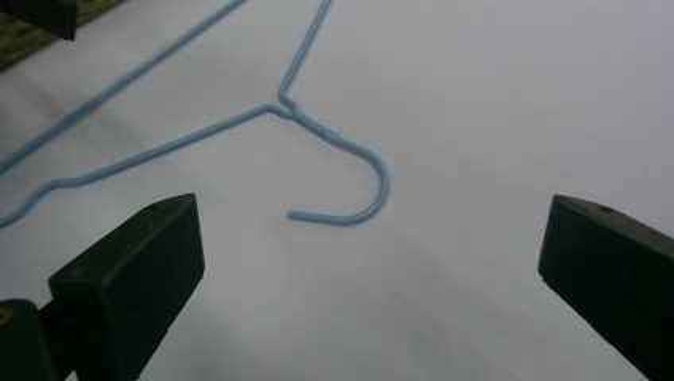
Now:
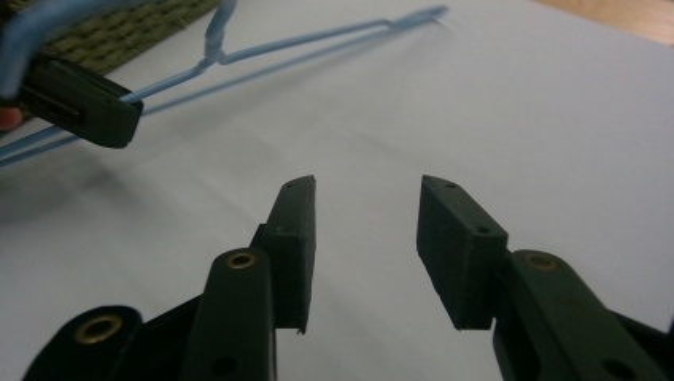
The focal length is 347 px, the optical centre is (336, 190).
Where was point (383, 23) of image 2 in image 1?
out of view
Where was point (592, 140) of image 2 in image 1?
[602, 89]
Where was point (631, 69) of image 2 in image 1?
[644, 18]
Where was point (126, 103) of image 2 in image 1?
moved
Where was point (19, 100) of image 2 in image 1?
moved
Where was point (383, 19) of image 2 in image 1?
out of view
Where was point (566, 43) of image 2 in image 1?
out of view
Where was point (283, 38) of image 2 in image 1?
out of view
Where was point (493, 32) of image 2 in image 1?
out of view
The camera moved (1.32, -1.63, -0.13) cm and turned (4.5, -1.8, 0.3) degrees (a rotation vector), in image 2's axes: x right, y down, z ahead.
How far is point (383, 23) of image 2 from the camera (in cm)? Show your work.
Same point in image 1: out of view, so can't triangulate
Depth by eye: about 30.2 cm
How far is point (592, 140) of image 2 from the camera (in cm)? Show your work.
Same point in image 1: (602, 89)
Lens distortion: small
Corrected for the turn = (602, 89) rotated by (-4.5, 1.8, -0.3) degrees = (614, 114)
Shift in y = 114 - 140 = -26 px
Pixels from centre = 114 - 190 = -76 px
Depth = (focal length * move down - pixels from centre * move ahead) / shift = (347 * (-1.63) - (-76) * (-0.13)) / (-26) = (-565.61 - 9.88) / (-26) = -575.49 / (-26) = 22.1 cm
